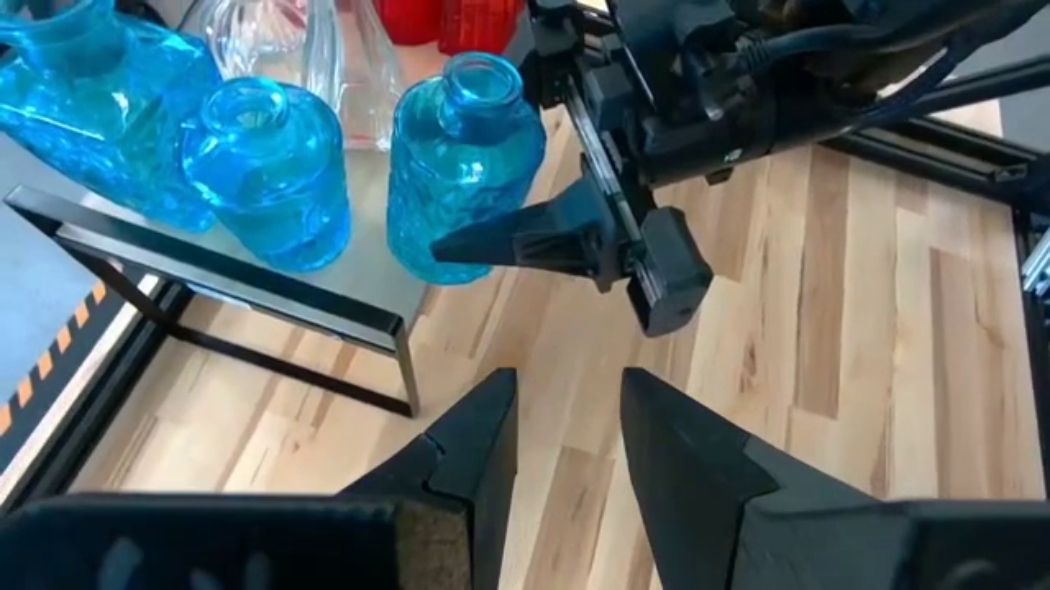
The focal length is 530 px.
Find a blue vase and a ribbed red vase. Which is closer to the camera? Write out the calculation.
Blue vase: pixel (468, 146), depth ≈ 20.4 cm
Ribbed red vase: pixel (479, 38), depth ≈ 35.4 cm
Comparison: 20.4 < 35.4
Closer: blue vase
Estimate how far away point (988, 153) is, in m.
0.583
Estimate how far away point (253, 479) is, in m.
0.378
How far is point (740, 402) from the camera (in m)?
0.447
